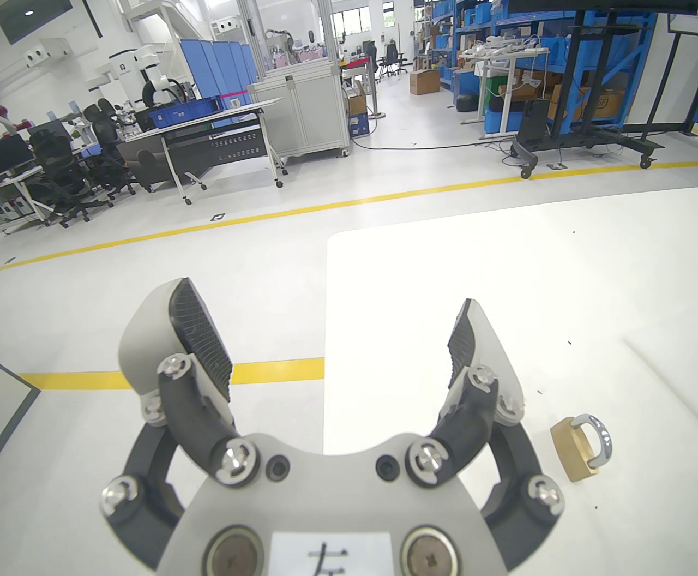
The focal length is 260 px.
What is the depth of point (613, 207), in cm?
43.7
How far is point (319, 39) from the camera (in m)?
2.55
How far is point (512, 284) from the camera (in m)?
0.36
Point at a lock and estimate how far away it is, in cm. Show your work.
Position in the image: (578, 448)
Endpoints: (572, 416), (595, 474)
Span in pixels = sqrt((595 - 572)**2 + (474 - 416)**2) = 62 px
Real span ~ 4.7 cm
Distance from the camera = focal length * real span / span in pixels = 260 * 4.7 / 62 = 19.7 cm
